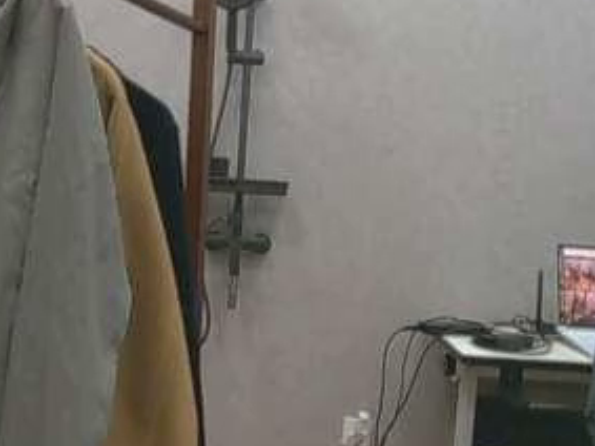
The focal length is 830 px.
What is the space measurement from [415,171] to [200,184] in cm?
97.3

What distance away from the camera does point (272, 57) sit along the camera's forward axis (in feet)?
8.129

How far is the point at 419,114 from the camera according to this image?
2.493 metres

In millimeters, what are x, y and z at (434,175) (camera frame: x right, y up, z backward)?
(401, 136, -2499)

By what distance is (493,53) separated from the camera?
2492mm

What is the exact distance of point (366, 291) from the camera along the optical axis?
8.214 feet

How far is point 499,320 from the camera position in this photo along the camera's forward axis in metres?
2.514

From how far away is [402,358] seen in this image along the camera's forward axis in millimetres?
2501

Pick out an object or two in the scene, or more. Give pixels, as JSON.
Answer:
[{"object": "garment", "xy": [162, 173]}]

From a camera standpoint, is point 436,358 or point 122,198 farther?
point 436,358

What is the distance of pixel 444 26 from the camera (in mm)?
2487

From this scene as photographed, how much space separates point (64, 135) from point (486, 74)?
190.6 centimetres

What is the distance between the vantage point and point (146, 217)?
88.4 cm

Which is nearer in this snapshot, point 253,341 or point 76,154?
point 76,154

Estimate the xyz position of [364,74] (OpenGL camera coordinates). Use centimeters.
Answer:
(19.4, 43.1, -248.5)

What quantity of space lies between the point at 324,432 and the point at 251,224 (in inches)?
26.55

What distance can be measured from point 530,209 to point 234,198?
87.8cm
